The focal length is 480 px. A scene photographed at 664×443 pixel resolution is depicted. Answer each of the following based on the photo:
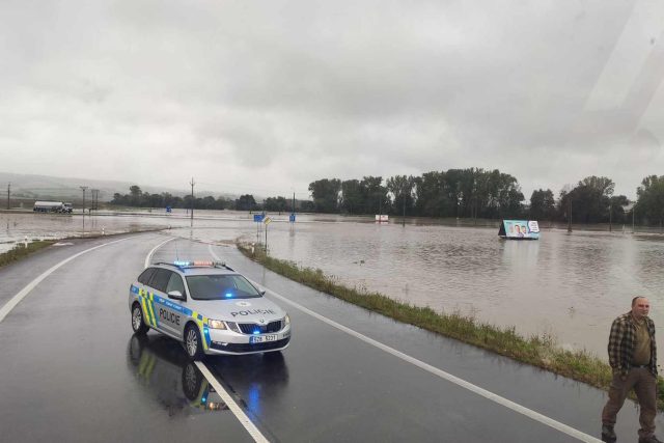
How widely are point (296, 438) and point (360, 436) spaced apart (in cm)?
82

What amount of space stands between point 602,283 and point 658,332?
13.0 meters

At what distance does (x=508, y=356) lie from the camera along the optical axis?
10.0 metres

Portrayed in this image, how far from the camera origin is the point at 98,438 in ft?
19.0

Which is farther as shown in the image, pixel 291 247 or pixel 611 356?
pixel 291 247

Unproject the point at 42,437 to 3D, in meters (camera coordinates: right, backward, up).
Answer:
(-3.50, -5.79, -2.61)

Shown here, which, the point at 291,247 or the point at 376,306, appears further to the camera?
the point at 291,247

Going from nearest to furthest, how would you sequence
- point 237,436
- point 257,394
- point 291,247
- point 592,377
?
point 237,436 → point 257,394 → point 592,377 → point 291,247

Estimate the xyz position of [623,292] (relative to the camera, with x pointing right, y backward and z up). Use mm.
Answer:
(14742, -24281, -3574)

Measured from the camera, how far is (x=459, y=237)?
75625 mm

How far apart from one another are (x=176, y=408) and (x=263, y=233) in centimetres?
5774

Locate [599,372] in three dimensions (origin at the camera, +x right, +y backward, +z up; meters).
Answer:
(5.03, -9.03, -2.85)

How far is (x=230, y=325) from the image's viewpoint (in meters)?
8.51

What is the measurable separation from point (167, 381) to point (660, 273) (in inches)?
1439

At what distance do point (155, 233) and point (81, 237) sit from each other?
970 cm

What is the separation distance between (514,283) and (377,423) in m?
21.1

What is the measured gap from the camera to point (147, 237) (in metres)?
43.4

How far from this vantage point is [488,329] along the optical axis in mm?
12602

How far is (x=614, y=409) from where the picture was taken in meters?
6.33

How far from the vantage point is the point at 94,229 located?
5472 cm

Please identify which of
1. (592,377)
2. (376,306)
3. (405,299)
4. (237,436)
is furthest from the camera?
(405,299)

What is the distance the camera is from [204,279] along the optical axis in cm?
1021
